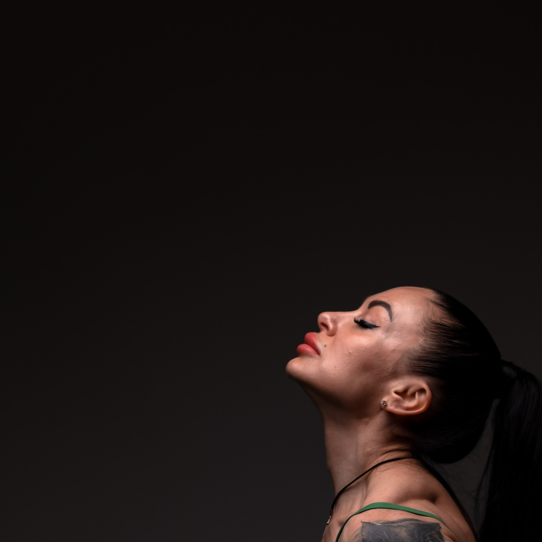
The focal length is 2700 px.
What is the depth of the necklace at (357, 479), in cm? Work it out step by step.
Opposite edges: (326, 522), (412, 455)
Real size ≈ 13.5 cm
Apparent size = sqrt((412 - 326)^2 + (522 - 455)^2) = 109 px
Distance = focal length * real size / apparent size = 2700 * 13.5 / 109 = 334.4 cm
